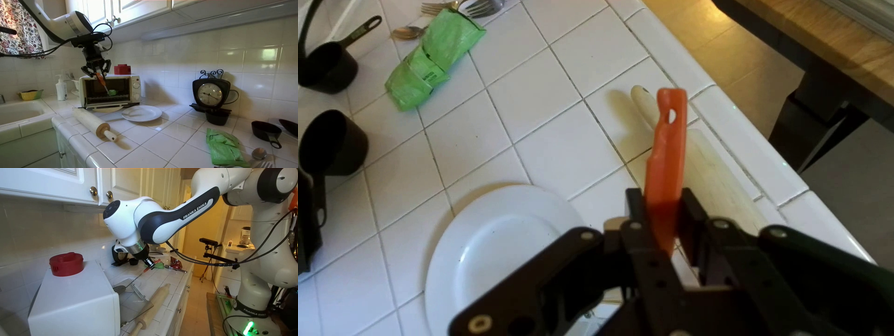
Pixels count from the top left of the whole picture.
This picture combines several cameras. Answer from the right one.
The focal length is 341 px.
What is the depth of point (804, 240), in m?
0.12
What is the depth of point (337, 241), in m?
0.49
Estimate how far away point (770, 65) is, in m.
1.50
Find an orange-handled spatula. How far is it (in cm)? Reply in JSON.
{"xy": [665, 173], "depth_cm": 15.8}
